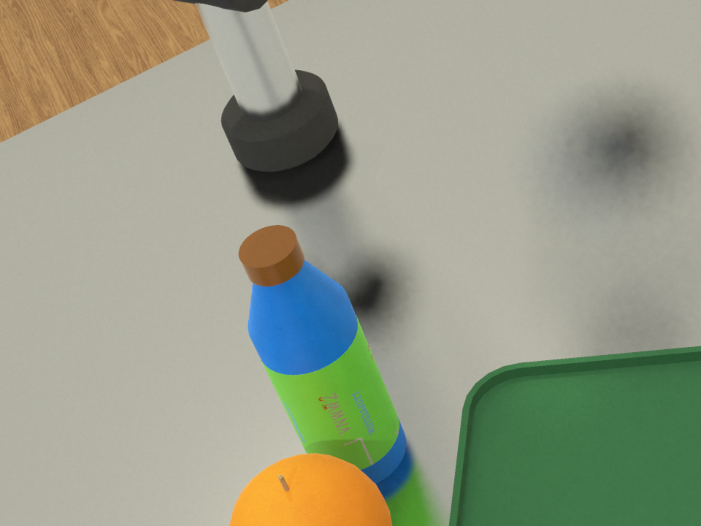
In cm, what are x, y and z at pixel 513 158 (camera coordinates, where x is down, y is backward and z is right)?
(-6.9, -98.2, 10.7)

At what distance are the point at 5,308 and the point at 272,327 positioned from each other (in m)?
0.34

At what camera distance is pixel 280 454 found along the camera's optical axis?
33.55 inches

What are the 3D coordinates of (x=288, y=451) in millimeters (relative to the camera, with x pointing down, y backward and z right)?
(107, -852, -35)

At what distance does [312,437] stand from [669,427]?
0.19 meters

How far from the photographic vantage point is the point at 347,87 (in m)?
1.10

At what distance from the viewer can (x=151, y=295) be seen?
98.9 cm

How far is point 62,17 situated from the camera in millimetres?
3151

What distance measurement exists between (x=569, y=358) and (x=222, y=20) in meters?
0.33

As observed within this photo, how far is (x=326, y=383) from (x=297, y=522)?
7.9 cm

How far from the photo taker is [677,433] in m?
0.78

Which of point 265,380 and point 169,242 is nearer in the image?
point 265,380

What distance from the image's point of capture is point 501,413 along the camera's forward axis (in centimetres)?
82.2

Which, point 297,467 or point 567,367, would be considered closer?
point 297,467

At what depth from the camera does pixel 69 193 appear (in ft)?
3.62

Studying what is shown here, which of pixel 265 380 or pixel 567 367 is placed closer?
pixel 567 367

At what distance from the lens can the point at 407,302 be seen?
0.91 meters
